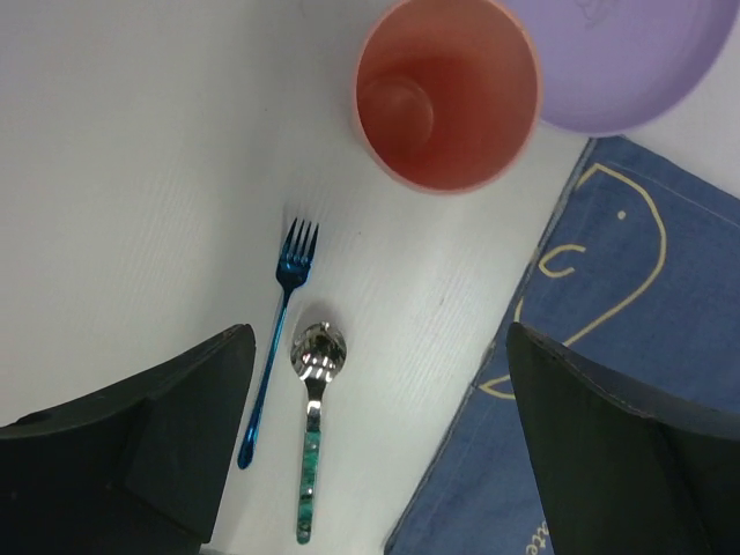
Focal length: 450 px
### For a viewer looking at a mirror reflection of this photo, which item sits on the left-hand side, the blue fork at column 296, row 257 or the pink cup at column 448, row 81?
the pink cup

### Scanning upward from the bottom edge of the image, which of the blue fork at column 296, row 257 or the spoon at column 319, row 347 do you hit first?
the spoon

### Sweeping your eyes across this photo in one direction, from which side, left or right, should you start so that the pink cup at column 448, row 81 is seen before the blue fork at column 296, row 257?
right

### If you stood in front of the camera looking at it, would the purple plate at column 622, row 60 be on your left?
yes

